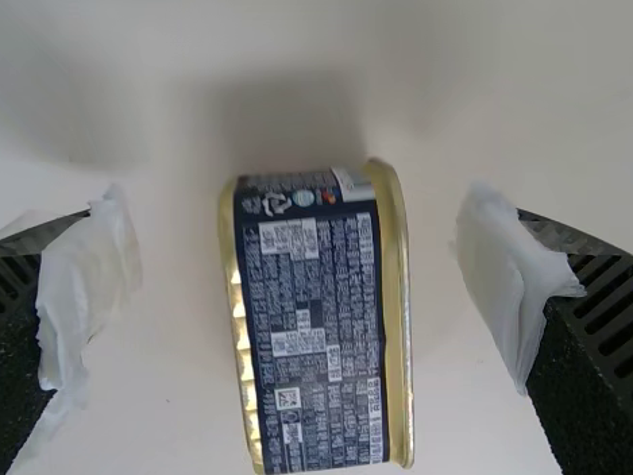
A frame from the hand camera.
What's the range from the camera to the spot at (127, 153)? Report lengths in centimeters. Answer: I'd say 17 centimeters.
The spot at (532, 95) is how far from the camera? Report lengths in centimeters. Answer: It's about 18 centimeters away.
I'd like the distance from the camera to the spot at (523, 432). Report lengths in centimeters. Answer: 23 centimeters.
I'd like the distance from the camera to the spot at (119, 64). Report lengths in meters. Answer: The depth is 0.16 meters.
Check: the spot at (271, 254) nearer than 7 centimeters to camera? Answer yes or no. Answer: no
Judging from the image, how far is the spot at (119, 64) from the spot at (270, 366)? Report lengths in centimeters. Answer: Approximately 10 centimeters.
